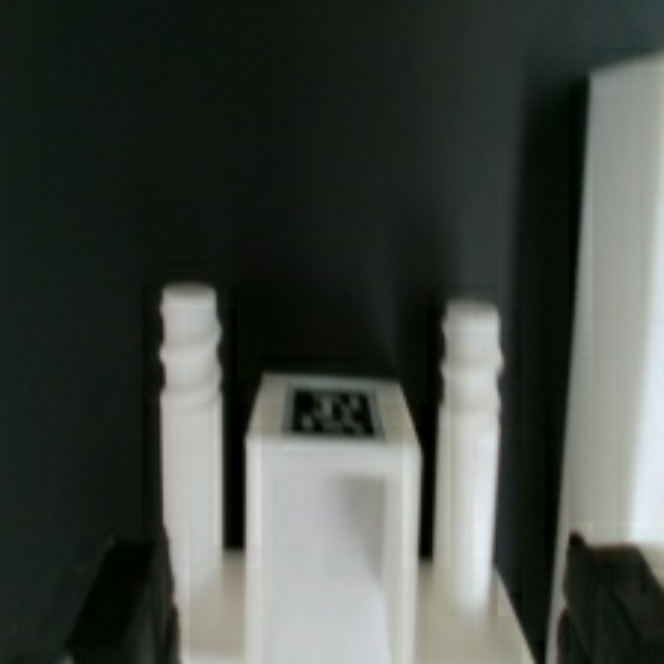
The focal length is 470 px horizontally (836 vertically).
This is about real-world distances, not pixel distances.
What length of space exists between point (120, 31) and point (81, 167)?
0.023 meters

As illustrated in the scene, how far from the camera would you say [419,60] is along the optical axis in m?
0.124

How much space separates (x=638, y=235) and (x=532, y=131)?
0.032 meters

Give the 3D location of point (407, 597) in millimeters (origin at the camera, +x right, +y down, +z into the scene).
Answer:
(16, 35, 108)

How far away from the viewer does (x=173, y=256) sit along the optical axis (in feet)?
0.421

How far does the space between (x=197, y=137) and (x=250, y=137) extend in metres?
0.014

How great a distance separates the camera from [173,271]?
129 mm

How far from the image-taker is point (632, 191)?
108 millimetres

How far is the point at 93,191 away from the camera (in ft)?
0.413

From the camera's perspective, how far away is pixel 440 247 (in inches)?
5.13

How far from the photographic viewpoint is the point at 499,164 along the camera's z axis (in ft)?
0.420

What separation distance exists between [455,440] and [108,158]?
10.0cm

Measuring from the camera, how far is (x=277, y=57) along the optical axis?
4.85 inches

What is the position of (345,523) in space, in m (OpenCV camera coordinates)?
(0.002, 0.032, 0.134)

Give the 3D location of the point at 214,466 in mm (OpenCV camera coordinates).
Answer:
(-32, 21, 122)

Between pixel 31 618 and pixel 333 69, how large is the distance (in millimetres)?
127

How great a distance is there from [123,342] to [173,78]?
43mm

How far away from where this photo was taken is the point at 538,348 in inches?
5.29
